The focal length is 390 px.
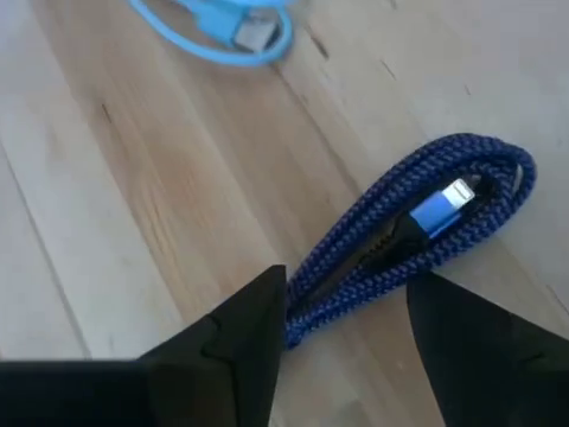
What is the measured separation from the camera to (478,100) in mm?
109

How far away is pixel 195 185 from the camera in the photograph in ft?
0.474

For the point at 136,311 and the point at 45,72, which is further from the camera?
the point at 45,72

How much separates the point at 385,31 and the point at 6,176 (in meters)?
0.176

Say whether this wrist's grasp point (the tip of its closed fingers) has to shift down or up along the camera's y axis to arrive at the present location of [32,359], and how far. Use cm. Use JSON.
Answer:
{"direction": "down", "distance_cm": 4.3}

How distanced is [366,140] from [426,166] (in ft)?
0.087

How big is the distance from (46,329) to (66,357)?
0.64 inches

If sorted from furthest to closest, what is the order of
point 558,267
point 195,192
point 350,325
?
point 195,192 → point 350,325 → point 558,267

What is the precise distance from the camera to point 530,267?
101 millimetres

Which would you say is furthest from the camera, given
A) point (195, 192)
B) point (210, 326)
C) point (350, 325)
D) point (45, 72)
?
point (45, 72)

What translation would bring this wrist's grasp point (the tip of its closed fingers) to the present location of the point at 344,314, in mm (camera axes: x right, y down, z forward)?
(1, 13, 12)

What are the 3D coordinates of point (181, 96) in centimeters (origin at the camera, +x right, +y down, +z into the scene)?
(-3.9, -4.4, 15.0)

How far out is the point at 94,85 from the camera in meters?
0.168

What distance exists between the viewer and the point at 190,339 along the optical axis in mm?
66

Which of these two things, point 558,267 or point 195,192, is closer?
point 558,267

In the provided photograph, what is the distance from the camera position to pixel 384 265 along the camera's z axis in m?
0.106

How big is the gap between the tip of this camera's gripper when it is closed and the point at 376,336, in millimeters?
22

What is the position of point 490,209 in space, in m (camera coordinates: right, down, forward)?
(0.053, -0.001, 0.096)

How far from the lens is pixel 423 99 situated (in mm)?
115

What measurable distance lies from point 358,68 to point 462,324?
86mm

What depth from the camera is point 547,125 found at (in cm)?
10.2

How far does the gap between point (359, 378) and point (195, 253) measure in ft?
0.233

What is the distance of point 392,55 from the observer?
0.120m

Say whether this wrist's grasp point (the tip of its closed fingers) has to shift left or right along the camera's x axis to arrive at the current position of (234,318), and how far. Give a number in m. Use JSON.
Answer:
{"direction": "left", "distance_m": 0.027}

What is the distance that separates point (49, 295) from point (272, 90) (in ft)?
0.416

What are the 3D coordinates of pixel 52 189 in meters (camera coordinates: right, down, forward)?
(-0.100, -0.010, 0.172)

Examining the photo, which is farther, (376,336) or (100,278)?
(100,278)
